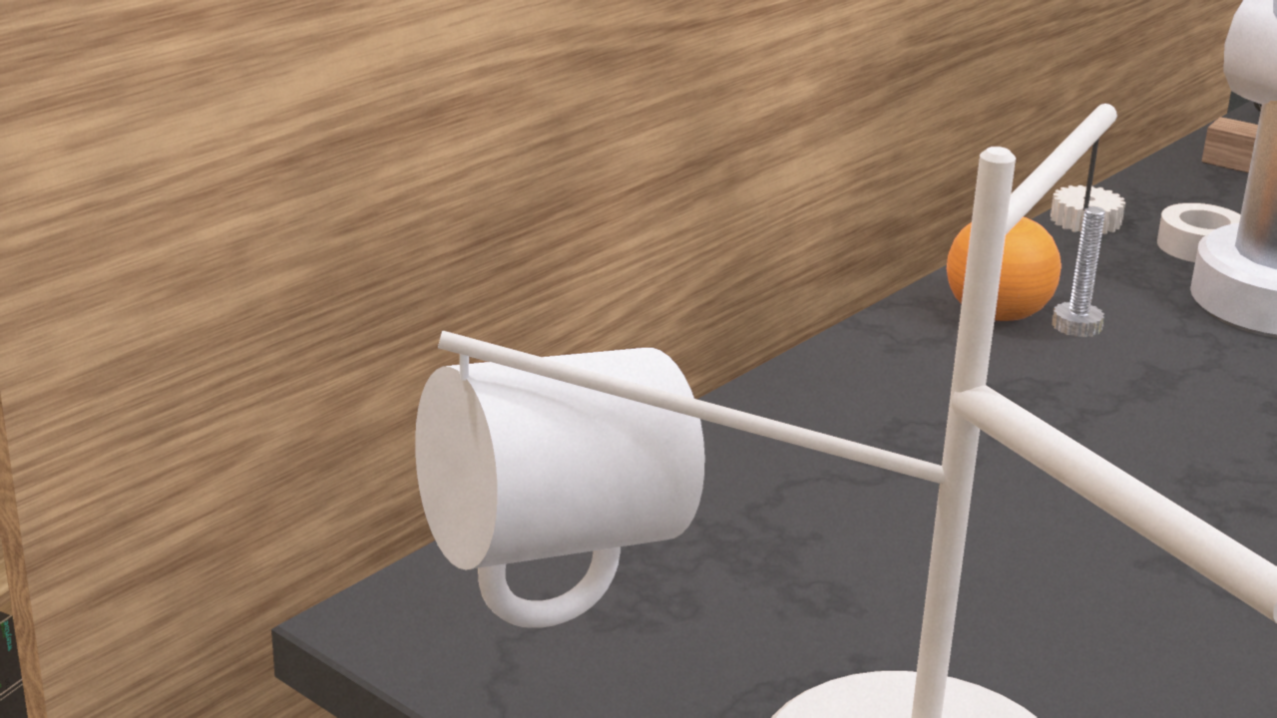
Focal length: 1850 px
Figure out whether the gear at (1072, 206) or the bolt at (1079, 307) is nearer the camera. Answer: bolt
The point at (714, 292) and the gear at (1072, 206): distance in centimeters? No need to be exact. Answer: 25
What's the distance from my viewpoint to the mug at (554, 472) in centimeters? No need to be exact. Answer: 62
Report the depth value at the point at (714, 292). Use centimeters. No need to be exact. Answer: 130
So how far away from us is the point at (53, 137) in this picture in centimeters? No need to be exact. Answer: 84
